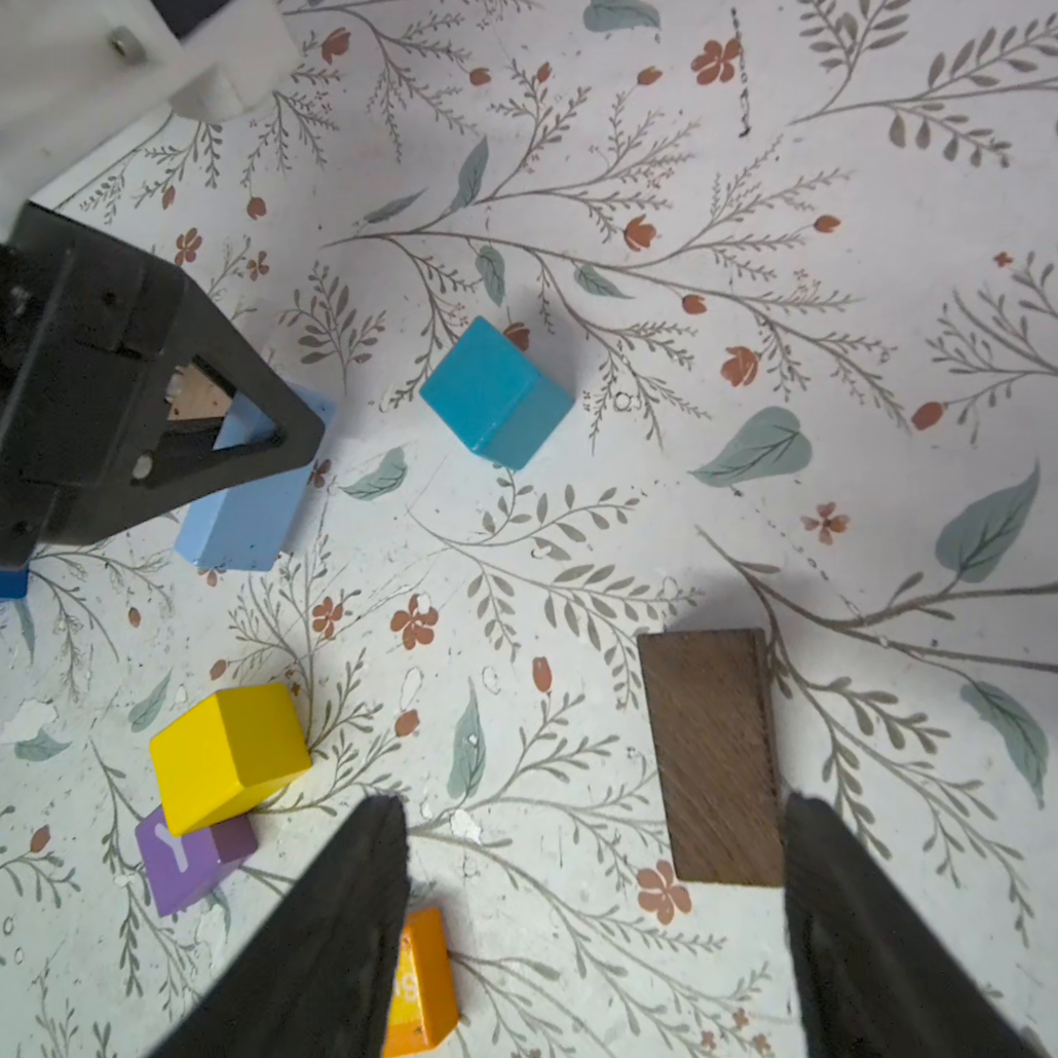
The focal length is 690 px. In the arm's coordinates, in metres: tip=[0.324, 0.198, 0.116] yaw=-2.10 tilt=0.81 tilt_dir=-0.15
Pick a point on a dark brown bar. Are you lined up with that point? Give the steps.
Dark brown bar: pixel (715, 752)
Spot straight below the gripper: (715, 752)
Offset right in the image ≈ 0.000 m
Offset up in the image ≈ 0.000 m
Image right, in the arm's axes = (cos(yaw), sin(yaw)) = (cos(-2.10), sin(-2.10)) = (-0.505, -0.863)
Image up, in the arm's axes = (-sin(yaw), cos(yaw)) = (0.863, -0.505)
Move = offset right · image right + offset up · image up = 0.000 · (-0.505, -0.863) + 0.000 · (0.863, -0.505) = (0.000, 0.000) m
Goal = tip + move = (0.324, 0.198) + (0.000, 0.000) = (0.324, 0.198) m
Length of the move = √(0.000² + 0.000²) = 0.000 m
Lined up (within 0.02 m)? 0.000 < 0.02, so yes
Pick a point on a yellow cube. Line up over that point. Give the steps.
Yellow cube: pixel (229, 752)
Spot straight below the gripper: (715, 752)
Offset right in the image ≈ -0.143 m
Offset up in the image ≈ -0.004 m
Image right, in the arm's axes = (cos(yaw), sin(yaw)) = (cos(-2.10), sin(-2.10)) = (-0.505, -0.863)
Image up, in the arm's axes = (-sin(yaw), cos(yaw)) = (0.863, -0.505)
Move = offset right · image right + offset up · image up = -0.143 · (-0.505, -0.863) + (-0.004) · (0.863, -0.505) = (0.069, 0.125) m
Goal = tip + move = (0.324, 0.198) + (0.069, 0.125) = (0.393, 0.323) m
Length of the move = √(0.069² + 0.125²) = 0.143 m
Lined up before the move (within 0.02 m)? 0.143 ≥ 0.02, so no
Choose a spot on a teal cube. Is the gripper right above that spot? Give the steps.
Teal cube: pixel (496, 395)
Spot straight below the gripper: (715, 752)
Offset right in the image ≈ -0.055 m
Offset up in the image ≈ 0.090 m
Image right, in the arm's axes = (cos(yaw), sin(yaw)) = (cos(-2.10), sin(-2.10)) = (-0.505, -0.863)
Image up, in the arm's axes = (-sin(yaw), cos(yaw)) = (0.863, -0.505)
Move = offset right · image right + offset up · image up = -0.055 · (-0.505, -0.863) + 0.090 · (0.863, -0.505) = (0.105, 0.002) m
Goal = tip + move = (0.324, 0.198) + (0.105, 0.002) = (0.429, 0.200) m
Length of the move = √(0.105² + 0.002²) = 0.105 m
Lined up (within 0.02 m)? 0.105 ≥ 0.02, so no
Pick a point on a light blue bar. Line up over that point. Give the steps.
Light blue bar: pixel (255, 505)
Spot straight below the gripper: (715, 752)
Offset right in the image ≈ -0.146 m
Offset up in the image ≈ 0.067 m
Image right, in the arm's axes = (cos(yaw), sin(yaw)) = (cos(-2.10), sin(-2.10)) = (-0.505, -0.863)
Image up, in the arm's axes = (-sin(yaw), cos(yaw)) = (0.863, -0.505)
Move = offset right · image right + offset up · image up = -0.146 · (-0.505, -0.863) + 0.067 · (0.863, -0.505) = (0.132, 0.092) m
Goal = tip + move = (0.324, 0.198) + (0.132, 0.092) = (0.456, 0.290) m
Length of the move = √(0.132² + 0.092²) = 0.161 m
Lined up before the move (within 0.02 m)? 0.161 ≥ 0.02, so no
